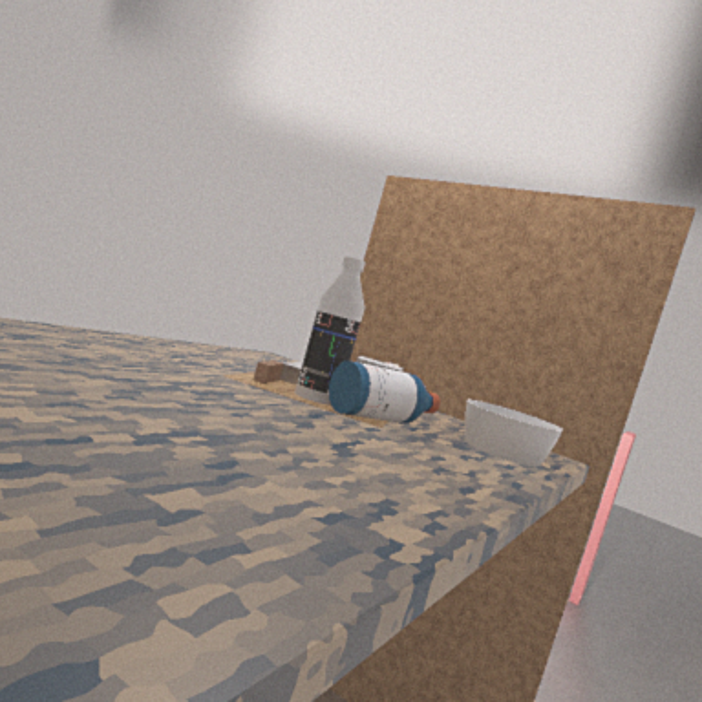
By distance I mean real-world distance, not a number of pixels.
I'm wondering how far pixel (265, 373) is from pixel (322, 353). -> Approx. 91 mm.
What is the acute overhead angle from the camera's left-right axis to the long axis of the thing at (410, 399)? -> Approx. 35°.
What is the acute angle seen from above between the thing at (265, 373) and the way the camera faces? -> Approx. 10°.
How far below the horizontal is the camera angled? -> Approx. 4°.
